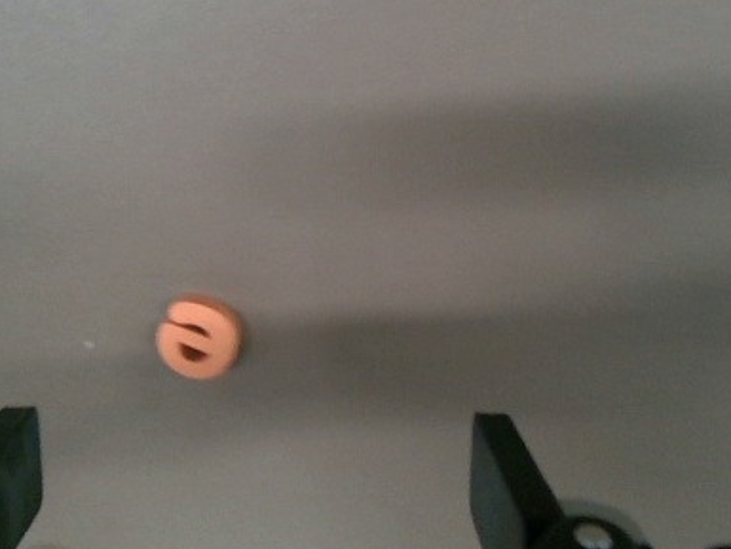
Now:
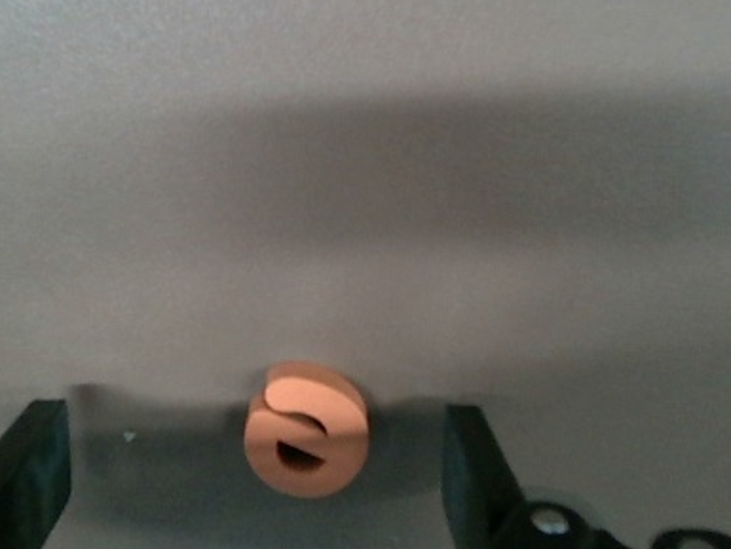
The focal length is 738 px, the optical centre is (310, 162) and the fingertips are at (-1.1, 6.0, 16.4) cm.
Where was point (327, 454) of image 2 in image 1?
[210, 350]
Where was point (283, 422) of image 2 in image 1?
[181, 330]
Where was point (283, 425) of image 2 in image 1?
[181, 332]
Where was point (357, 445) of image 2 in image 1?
[229, 343]
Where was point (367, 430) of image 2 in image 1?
[235, 334]
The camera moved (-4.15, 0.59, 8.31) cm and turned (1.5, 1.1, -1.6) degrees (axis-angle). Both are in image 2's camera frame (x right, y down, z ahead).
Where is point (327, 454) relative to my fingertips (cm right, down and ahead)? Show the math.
Same point in image 1: (210, 350)
Lens distortion: small
With the camera's turn undone = (210, 350) rotated by (-1.5, -1.1, 1.6) degrees = (189, 368)
Parallax in x = 189 − 327 = -138 px
Pixels from centre = 189 − 310 = -121 px
Depth = (focal length × move right − pixels from centre × move ahead) / parallax = (738 × (-4.15) − (-121) × 8.31) / (-138) = (-3062.7 − (-1005.51)) / (-138) = -2057.19 / (-138) = 14.9 cm
Right of the camera = (x − centre x) × depth / focal length = (327 − 310) × 14.9 / 738 = 0.3 cm
Down from the camera = (y − centre y) × depth / focal length = (454 − 162) × 14.9 / 738 = 5.9 cm
Offset = (right, down, depth) − fingertips = (0.3, 5.9, 14.9) − (-1.1, 6.0, 16.4) = (1.4, -0.1, -1.5) cm
Between the fingers? yes
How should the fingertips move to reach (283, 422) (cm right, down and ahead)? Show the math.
Same point in image 1: (181, 330)
Lens distortion: small
With the camera's turn undone = (181, 330) rotated by (-1.5, -1.1, 1.6) degrees = (161, 347)
Parallax in x = 161 − 283 = -122 px
Pixels from centre = 161 − 310 = -149 px
Depth = (focal length × move right − pixels from centre × move ahead) / parallax = (738 × (-4.15) − (-149) × 8.31) / (-122) = (-3062.7 − (-1238.19)) / (-122) = -1824.51 / (-122) = 15.0 cm
Right of the camera = (x − centre x) × depth / focal length = (283 − 310) × 15.0 / 738 = -0.5 cm
Down from the camera = (y − centre y) × depth / focal length = (422 − 162) × 15.0 / 738 = 5.3 cm
Offset = (right, down, depth) − fingertips = (-0.5, 5.3, 15.0) − (-1.1, 6.0, 16.4) = (0.6, -0.7, -1.4) cm
Between the fingers? yes
